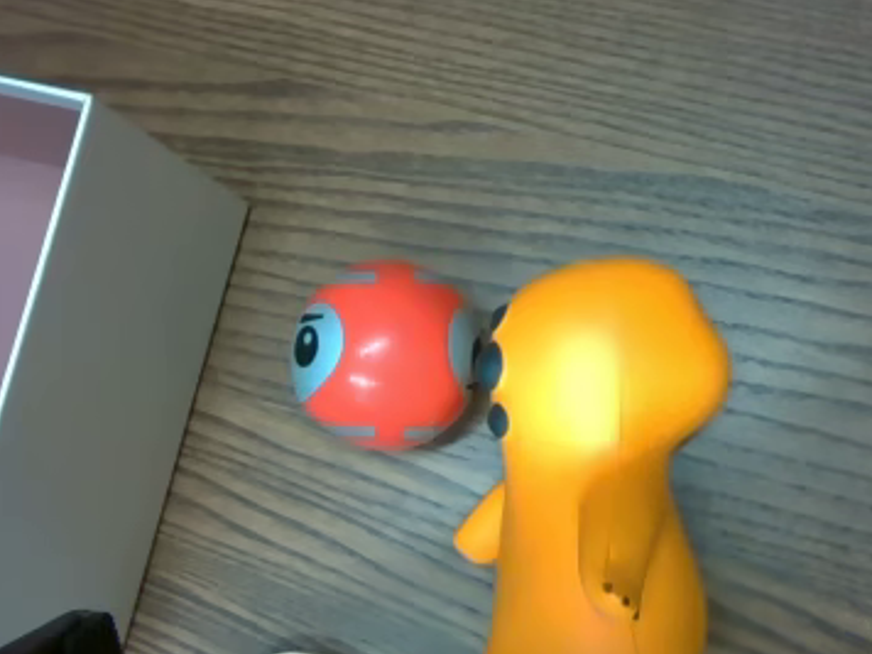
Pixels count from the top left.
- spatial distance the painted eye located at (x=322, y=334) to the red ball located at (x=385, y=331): 19 mm
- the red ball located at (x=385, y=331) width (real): 54 mm
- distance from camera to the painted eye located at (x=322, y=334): 228 mm
